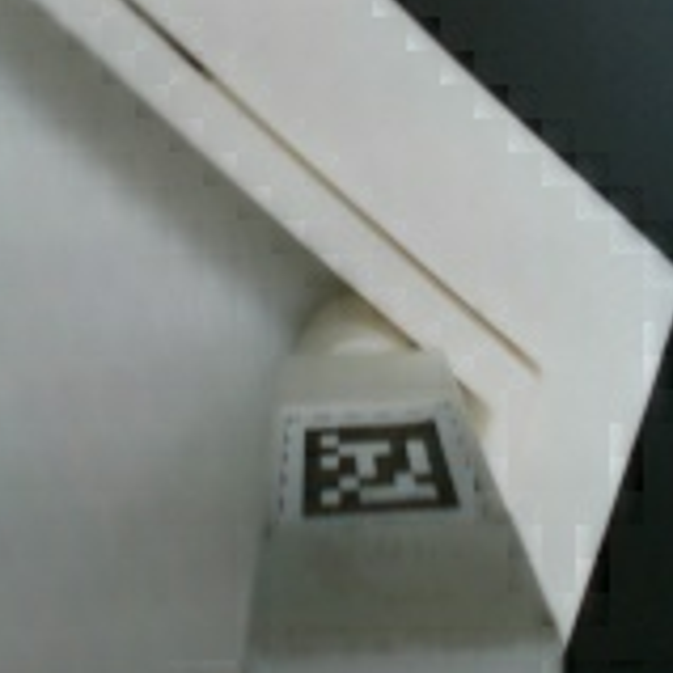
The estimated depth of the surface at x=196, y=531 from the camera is 6.3 inches.
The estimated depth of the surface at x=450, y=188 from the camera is 4.9 inches.
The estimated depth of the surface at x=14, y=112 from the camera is 5.8 inches.
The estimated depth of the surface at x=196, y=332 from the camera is 6.1 inches.
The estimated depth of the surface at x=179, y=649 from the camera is 6.4 inches.
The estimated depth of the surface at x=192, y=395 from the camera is 6.1 inches.
